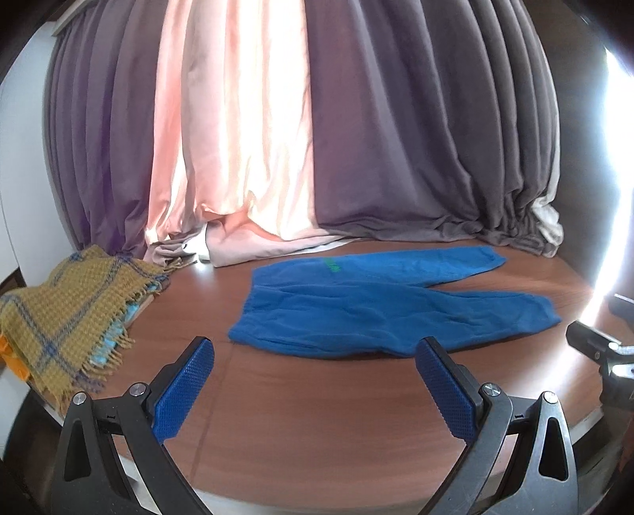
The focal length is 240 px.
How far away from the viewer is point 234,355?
35.7 cm

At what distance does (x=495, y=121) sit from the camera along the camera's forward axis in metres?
0.395

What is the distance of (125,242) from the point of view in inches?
24.48

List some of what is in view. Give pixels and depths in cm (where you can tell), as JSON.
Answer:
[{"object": "brown wooden table", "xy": [317, 416], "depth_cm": 25.9}, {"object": "yellow plaid blanket", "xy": [67, 313]}]

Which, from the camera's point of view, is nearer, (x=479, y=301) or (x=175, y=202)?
(x=479, y=301)

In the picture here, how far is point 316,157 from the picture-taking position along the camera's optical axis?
0.601m

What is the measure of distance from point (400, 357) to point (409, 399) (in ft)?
0.237

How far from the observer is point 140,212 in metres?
0.605

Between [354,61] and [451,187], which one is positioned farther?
[451,187]

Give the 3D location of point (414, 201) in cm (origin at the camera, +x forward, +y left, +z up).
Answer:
(60.7, -27.3, 18.1)

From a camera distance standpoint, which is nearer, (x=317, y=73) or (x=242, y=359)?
(x=242, y=359)

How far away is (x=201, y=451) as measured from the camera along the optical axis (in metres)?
0.211

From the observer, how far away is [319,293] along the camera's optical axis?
1.456ft

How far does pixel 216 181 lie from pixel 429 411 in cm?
61.2

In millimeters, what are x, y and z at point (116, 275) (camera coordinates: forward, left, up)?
(497, 530, -22)

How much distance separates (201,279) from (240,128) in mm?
389

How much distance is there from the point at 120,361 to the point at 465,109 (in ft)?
3.192

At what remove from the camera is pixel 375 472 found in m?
0.185
